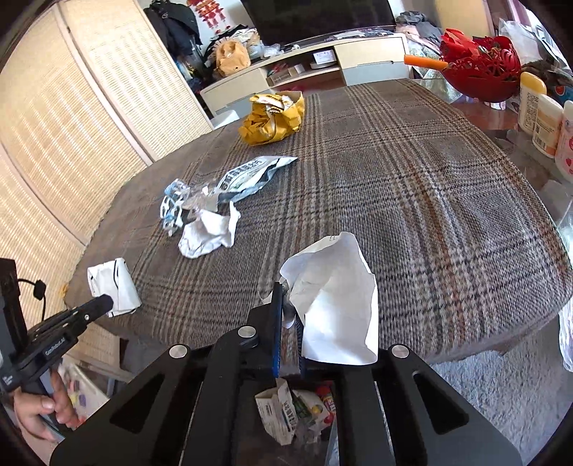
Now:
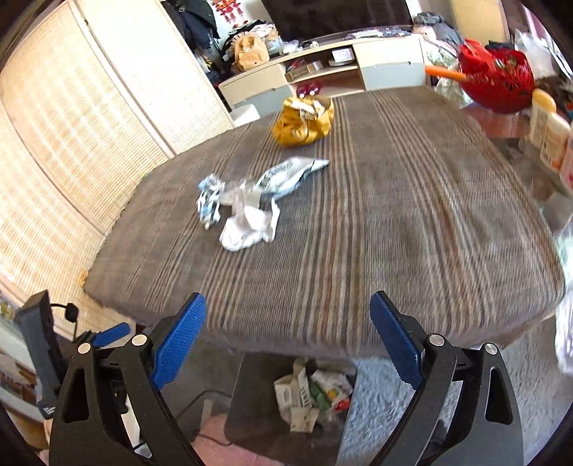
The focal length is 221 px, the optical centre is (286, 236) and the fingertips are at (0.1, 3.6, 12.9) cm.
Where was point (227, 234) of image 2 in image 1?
[185, 240]
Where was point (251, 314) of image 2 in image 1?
[206, 330]
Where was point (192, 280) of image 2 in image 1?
[153, 292]
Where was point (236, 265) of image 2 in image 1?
[194, 274]
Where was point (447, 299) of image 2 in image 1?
[436, 309]
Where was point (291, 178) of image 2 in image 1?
[252, 177]
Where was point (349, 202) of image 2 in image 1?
[317, 199]
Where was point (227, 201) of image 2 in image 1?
[189, 206]
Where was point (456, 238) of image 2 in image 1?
[445, 234]
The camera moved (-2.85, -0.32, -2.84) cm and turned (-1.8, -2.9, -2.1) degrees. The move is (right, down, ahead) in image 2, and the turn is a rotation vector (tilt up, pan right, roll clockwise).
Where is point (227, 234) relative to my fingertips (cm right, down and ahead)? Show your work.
Match in image 1: (185, 240)
Lens distortion: too large to triangulate
Depth ≈ 26.0 cm
Right of the camera ≈ -7.1 cm
Down from the camera ≈ -0.2 cm
Offset = (right, down, depth) - fingertips = (-7.1, -0.2, 26.0) - (0.1, 3.6, 12.9) = (-7.2, -3.8, 13.1) cm
Would the fingertips close on that exact spot? no
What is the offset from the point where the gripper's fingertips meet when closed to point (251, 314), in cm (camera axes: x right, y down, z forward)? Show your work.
Match in image 1: (206, 330)
Lens distortion: too large to triangulate
Depth ≈ 20.2 cm
Right of the camera ≈ -3.3 cm
Down from the camera ≈ 7.5 cm
Offset = (right, down, depth) - fingertips = (-3.3, 7.5, 20.2) - (0.1, 3.6, 12.9) = (-3.4, 3.9, 7.3) cm
Would the fingertips close on that exact spot? no
